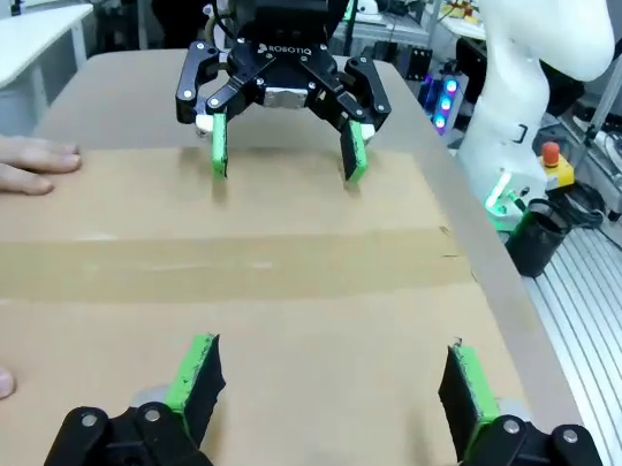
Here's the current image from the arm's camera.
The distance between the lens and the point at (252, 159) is 0.311m.
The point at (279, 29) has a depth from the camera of 0.276m.
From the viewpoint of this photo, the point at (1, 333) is 0.180m away.
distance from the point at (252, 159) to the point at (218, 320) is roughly 0.143m
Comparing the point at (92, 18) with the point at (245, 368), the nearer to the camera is the point at (245, 368).
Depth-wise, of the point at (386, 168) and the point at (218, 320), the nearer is the point at (218, 320).
